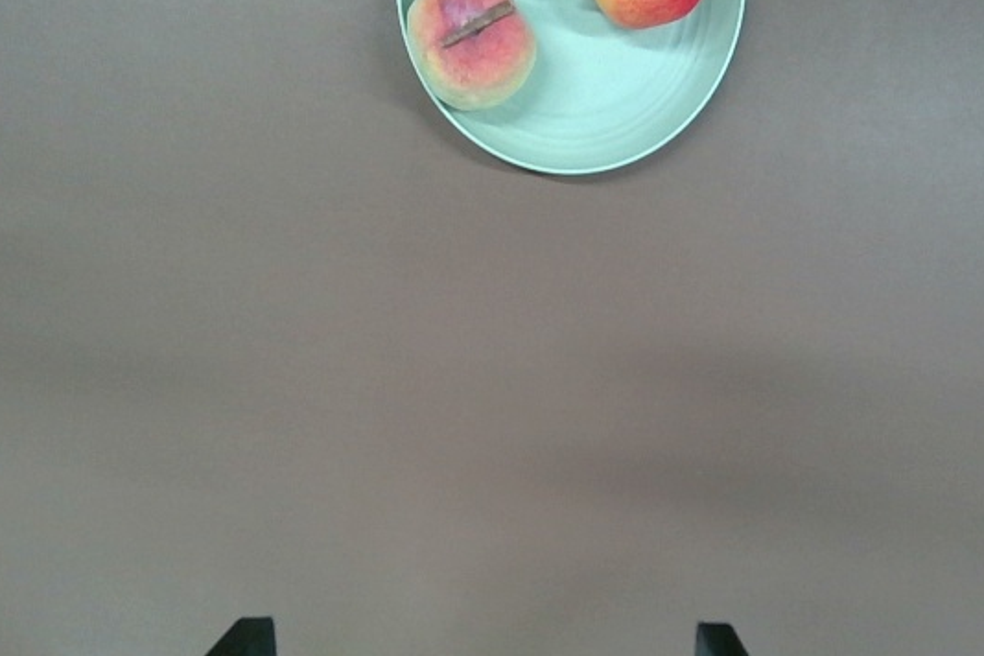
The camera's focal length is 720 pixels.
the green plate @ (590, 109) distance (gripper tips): 41.8cm.
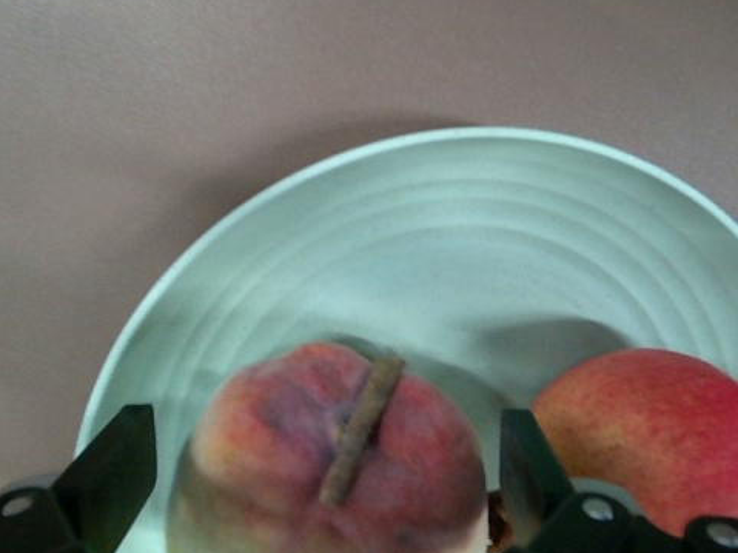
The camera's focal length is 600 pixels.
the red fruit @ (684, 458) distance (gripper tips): 8.7cm.
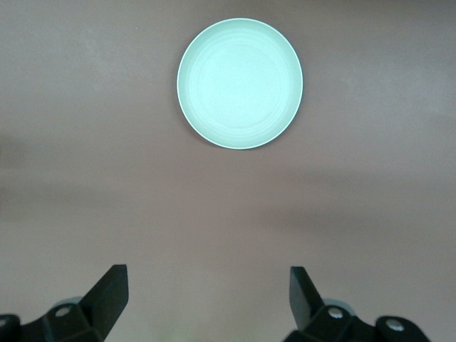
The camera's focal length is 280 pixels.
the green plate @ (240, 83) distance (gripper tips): 41.3cm.
